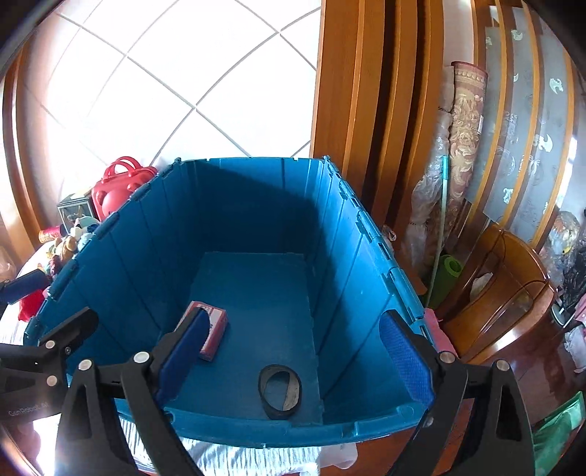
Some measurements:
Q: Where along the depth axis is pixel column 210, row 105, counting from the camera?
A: 665 millimetres
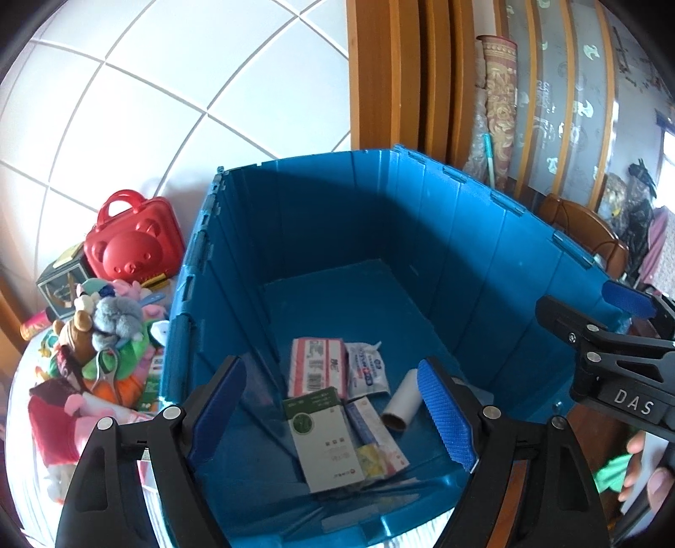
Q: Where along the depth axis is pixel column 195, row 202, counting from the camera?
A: 709 millimetres
